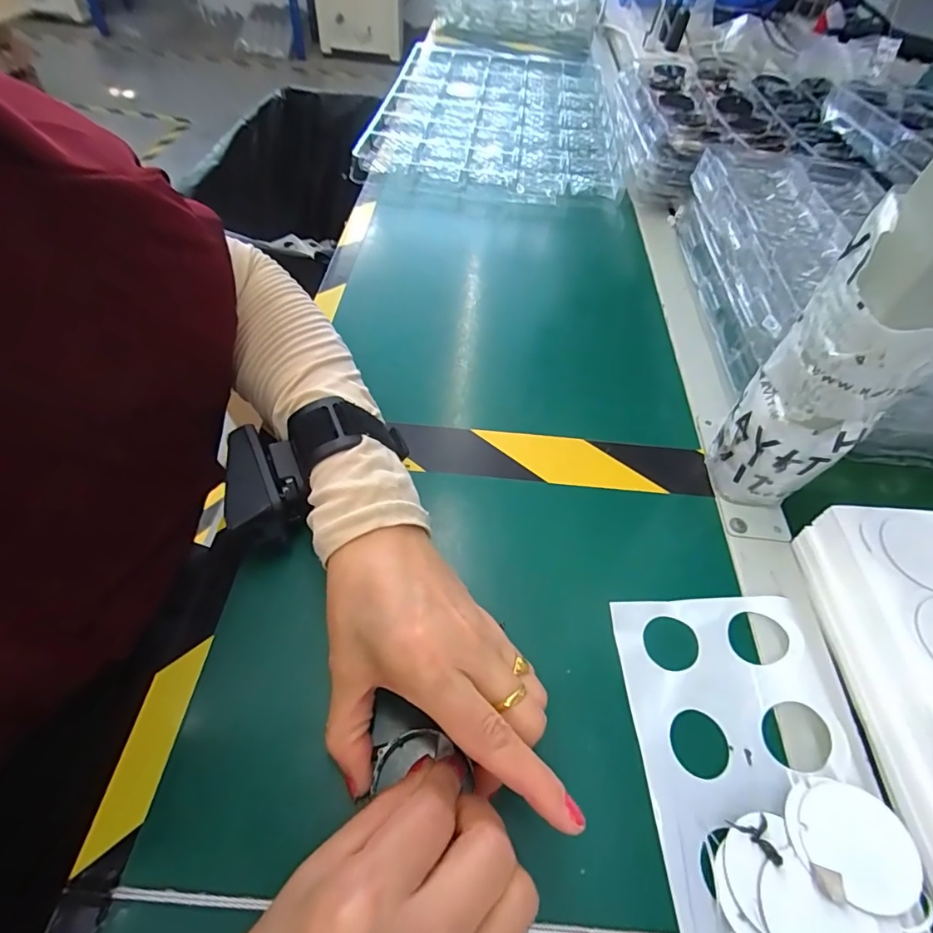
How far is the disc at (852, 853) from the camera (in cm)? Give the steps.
Opposite edges: (805, 790), (918, 903)
Physical size ≈ 6.3 cm
Size in the image = √((918 − 805)² + (903 − 790)²) = 160 px
Focal length ≈ 490 px
Distance from the camera = focal length × physical size / size in the image = 490 × 6.3 / 160 = 19.3 cm
